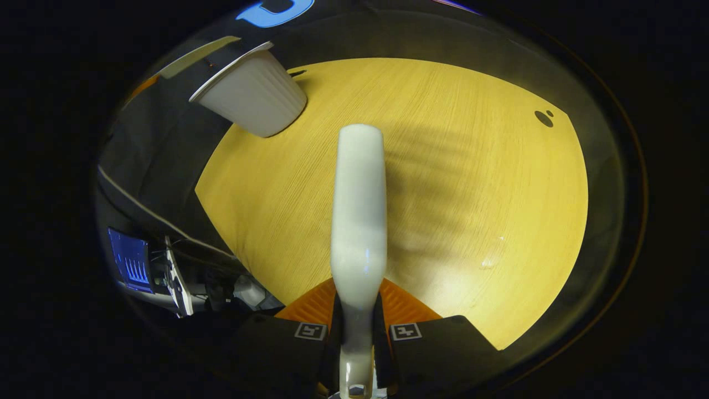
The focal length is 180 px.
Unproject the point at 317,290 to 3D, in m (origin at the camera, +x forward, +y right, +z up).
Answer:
(0.108, -0.027, -0.068)

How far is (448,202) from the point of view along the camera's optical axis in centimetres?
17.6

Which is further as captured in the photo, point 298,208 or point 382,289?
point 298,208

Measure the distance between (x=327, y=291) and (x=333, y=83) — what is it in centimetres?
36.2

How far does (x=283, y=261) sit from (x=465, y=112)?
0.355m

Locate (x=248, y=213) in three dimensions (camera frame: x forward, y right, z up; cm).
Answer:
(26.1, -18.2, -1.7)

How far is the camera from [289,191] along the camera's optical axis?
9.45 inches

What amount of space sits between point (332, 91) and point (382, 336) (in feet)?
1.196

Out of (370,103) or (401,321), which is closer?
(401,321)

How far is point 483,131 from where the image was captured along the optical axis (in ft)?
0.565

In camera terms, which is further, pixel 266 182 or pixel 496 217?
pixel 266 182

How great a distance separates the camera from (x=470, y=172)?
17.3cm

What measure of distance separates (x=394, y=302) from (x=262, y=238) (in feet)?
0.742

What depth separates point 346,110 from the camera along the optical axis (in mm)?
237

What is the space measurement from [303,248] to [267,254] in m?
0.071

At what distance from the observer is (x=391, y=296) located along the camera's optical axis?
10.2 cm

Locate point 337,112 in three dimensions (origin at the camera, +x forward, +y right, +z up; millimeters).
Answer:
(242, -28, 163)

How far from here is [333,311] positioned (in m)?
0.085

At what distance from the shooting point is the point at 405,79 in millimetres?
218

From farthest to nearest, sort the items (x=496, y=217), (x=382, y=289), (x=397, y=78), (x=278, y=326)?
1. (x=397, y=78)
2. (x=496, y=217)
3. (x=382, y=289)
4. (x=278, y=326)

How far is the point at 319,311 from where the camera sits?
8.4 centimetres

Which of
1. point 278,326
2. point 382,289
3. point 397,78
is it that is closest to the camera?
point 278,326

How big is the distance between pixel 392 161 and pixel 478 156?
11.1cm
